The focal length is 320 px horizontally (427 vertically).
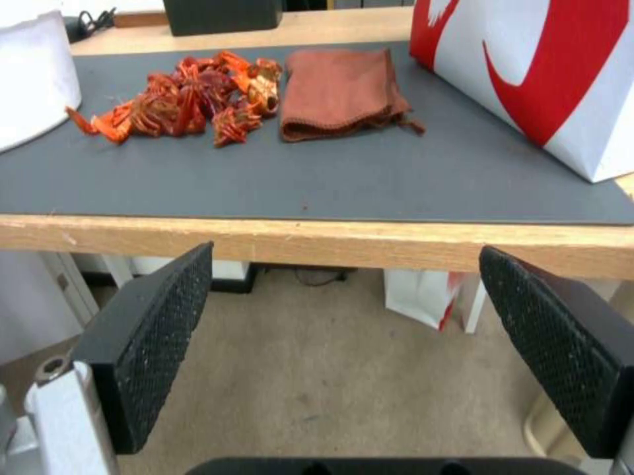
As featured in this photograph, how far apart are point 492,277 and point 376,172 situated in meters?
0.17

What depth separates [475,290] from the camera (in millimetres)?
1058

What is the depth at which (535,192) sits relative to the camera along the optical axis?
237 mm

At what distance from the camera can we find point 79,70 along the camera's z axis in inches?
22.07

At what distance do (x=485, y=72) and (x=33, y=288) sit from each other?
1405mm

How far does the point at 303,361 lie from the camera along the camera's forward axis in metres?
1.09

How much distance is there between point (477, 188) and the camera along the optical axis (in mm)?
246

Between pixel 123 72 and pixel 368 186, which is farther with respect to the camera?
pixel 123 72

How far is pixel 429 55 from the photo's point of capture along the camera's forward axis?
16.39 inches

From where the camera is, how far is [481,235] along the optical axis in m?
0.21

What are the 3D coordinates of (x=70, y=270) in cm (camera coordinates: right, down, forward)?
(-88.3, 7.8, 116.8)

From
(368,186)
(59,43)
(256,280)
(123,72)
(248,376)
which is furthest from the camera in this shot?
(256,280)

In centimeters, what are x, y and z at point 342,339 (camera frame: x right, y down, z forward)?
(9.4, 25.8, 113.2)

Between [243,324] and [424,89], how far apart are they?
3.243ft

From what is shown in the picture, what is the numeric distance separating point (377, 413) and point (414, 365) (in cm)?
17.8

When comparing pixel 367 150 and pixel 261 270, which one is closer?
pixel 367 150

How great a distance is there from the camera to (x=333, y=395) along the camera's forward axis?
3.328ft

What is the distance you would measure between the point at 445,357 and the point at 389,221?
960 millimetres

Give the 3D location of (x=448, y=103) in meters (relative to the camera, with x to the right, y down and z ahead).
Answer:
(0.149, -0.116, 0.360)

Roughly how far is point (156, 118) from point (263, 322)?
0.93m

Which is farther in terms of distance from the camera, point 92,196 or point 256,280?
point 256,280

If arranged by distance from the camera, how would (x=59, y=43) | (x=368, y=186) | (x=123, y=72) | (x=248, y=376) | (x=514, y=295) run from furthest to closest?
(x=248, y=376) > (x=123, y=72) > (x=59, y=43) > (x=368, y=186) > (x=514, y=295)

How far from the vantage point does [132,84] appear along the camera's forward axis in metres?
0.49
